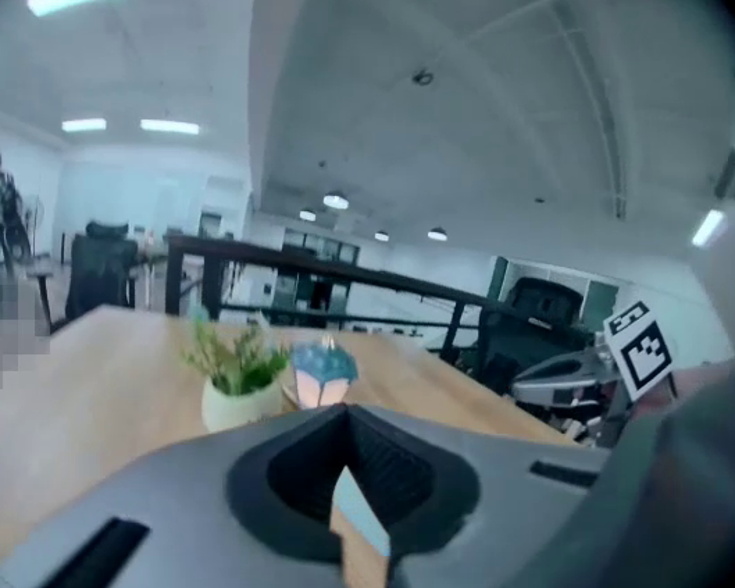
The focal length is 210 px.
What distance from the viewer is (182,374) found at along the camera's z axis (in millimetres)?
305

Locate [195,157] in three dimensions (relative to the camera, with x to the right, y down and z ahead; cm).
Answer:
(-313.0, -259.1, 276.0)

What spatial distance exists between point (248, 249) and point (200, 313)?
0.45 m

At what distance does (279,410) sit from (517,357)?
981mm

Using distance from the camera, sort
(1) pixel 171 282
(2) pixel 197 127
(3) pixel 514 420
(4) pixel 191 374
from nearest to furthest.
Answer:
1. (4) pixel 191 374
2. (3) pixel 514 420
3. (1) pixel 171 282
4. (2) pixel 197 127

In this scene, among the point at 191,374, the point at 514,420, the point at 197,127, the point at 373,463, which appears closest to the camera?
the point at 373,463

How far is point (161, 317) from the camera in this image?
477 mm

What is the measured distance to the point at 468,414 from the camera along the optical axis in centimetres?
43.5

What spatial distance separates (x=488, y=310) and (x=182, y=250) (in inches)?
48.64

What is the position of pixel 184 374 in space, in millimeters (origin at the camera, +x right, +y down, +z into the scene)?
(-356, 158, 306)

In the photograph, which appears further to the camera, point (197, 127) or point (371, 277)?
point (197, 127)

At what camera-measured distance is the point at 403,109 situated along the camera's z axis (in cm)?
225.4

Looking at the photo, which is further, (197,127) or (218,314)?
(197,127)

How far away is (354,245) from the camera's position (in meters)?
6.64

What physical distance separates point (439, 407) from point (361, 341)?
0.40 m

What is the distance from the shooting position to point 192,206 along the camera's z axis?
9.657ft

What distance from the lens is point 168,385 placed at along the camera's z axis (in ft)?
0.86

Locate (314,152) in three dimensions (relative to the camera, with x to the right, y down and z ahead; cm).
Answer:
(-93.6, -265.6, 340.9)

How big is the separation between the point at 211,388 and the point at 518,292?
1.07 metres

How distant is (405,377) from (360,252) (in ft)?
20.82

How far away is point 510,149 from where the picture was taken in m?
2.42

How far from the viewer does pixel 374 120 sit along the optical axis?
2.54 meters

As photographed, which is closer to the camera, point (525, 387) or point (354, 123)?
point (525, 387)
